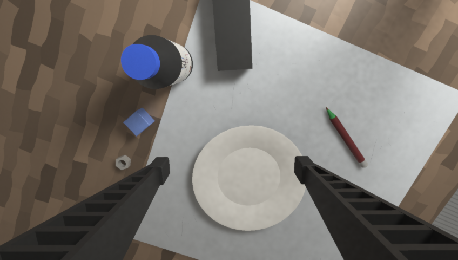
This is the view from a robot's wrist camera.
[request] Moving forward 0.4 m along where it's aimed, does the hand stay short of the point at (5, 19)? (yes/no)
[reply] no
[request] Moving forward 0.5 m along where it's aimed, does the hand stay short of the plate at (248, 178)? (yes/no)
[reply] no
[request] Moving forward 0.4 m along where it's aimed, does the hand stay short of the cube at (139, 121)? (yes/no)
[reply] no
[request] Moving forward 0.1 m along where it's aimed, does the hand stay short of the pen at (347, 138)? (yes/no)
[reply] yes
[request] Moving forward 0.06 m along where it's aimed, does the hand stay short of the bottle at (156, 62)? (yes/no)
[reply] yes
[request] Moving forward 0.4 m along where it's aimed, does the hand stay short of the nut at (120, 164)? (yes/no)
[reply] no
